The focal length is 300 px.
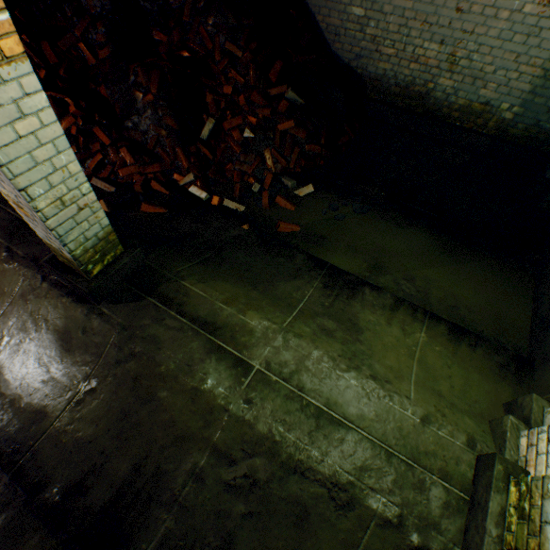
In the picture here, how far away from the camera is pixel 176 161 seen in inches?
175

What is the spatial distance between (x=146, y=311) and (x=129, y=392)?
2.36 ft

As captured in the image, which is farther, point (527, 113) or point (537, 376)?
point (527, 113)

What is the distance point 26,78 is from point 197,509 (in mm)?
3041

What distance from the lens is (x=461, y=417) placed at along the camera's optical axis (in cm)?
257

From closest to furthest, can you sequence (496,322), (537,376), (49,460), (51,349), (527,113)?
(49,460), (51,349), (537,376), (496,322), (527,113)

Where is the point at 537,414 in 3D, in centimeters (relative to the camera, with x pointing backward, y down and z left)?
(-242, 111, -208)

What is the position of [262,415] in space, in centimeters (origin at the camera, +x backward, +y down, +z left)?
(-240, 111, 10)

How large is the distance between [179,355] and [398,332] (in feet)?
7.33

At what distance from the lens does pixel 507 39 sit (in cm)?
383

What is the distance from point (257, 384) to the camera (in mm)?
2535

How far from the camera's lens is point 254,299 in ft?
10.3

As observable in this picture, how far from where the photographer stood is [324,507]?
217cm

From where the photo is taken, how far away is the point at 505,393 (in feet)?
9.55

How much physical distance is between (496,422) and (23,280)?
4572mm

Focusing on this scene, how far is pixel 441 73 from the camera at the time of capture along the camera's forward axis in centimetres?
440

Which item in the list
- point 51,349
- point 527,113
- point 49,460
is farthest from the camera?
point 527,113

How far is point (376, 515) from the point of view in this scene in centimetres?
209

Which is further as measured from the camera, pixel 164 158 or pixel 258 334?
pixel 164 158

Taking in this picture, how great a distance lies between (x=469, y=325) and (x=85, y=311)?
162 inches

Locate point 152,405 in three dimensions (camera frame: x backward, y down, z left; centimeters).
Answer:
(-255, 110, 104)

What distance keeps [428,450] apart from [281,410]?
116 cm

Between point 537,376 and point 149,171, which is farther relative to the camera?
point 149,171
